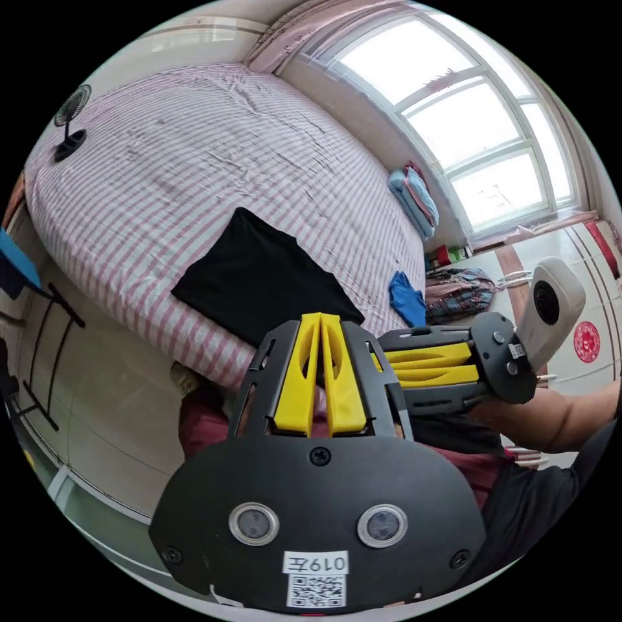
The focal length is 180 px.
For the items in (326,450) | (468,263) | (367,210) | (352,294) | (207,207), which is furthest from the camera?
(468,263)

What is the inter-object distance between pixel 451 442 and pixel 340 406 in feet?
4.59

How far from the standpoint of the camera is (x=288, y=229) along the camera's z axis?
0.56m

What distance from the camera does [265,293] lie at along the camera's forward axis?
46.5 centimetres

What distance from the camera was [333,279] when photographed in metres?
0.61

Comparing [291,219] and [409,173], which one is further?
[409,173]

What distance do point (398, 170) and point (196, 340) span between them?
199.3 centimetres

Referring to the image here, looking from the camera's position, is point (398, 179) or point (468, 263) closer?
point (398, 179)

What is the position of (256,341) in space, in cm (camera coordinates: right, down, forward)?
(-13.9, 6.4, 41.9)

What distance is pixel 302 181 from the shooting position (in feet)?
2.15

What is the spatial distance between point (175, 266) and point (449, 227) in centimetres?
243.2

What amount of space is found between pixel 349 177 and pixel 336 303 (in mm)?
823

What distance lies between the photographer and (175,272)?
1.142ft

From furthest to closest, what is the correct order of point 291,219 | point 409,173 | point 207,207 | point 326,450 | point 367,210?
point 409,173 → point 367,210 → point 291,219 → point 207,207 → point 326,450

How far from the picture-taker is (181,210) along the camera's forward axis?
1.203 feet

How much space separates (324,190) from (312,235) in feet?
0.99

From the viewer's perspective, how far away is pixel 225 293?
0.40 metres

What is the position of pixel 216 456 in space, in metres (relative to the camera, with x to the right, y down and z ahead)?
(-0.032, 0.046, 0.043)

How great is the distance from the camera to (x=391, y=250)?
0.97 m

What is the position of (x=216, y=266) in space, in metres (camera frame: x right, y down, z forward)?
(-0.241, -0.117, 0.401)

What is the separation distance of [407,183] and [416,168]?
456mm

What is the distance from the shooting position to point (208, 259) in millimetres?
394

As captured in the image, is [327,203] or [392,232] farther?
[392,232]
